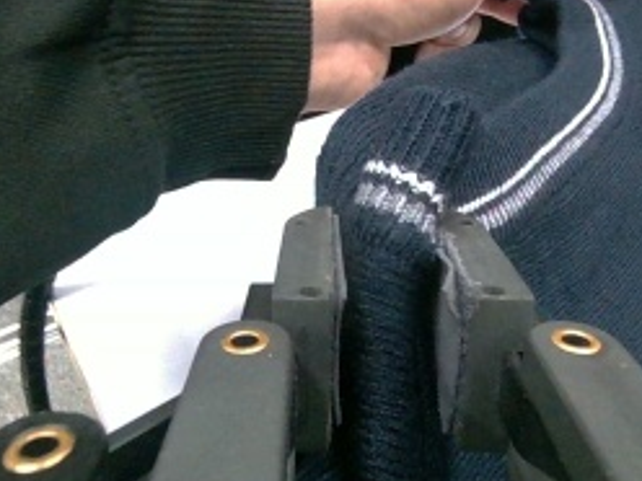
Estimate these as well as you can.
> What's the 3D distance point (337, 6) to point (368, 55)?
25mm
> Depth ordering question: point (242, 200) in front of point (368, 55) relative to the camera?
no
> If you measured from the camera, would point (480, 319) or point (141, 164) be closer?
point (480, 319)
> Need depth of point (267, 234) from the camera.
288mm
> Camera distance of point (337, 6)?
161mm
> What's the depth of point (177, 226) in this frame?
295mm
